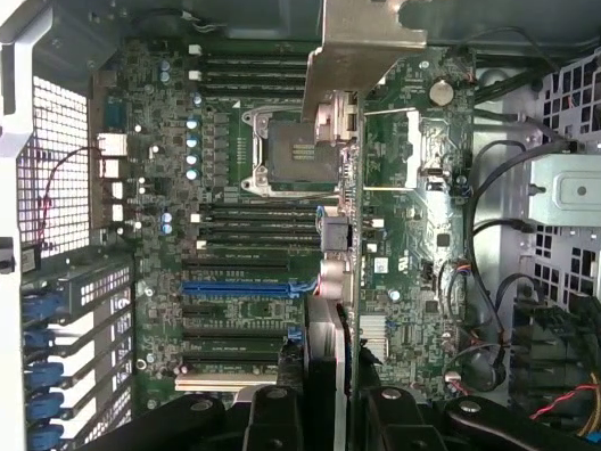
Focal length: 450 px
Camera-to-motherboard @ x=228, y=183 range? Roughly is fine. 38 cm
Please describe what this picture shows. The picture shows the interior of an open computer case with a green motherboard, a processor socket, memory and expansion slots, and cables, while a gripper holds a circuit card upright above the board.
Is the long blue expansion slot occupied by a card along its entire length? No, the long blue slot is visibly empty along most of its length.
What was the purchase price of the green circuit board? The price of the circuit board cannot be determined from the photo.
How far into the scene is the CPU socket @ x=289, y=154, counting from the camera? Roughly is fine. 37 cm
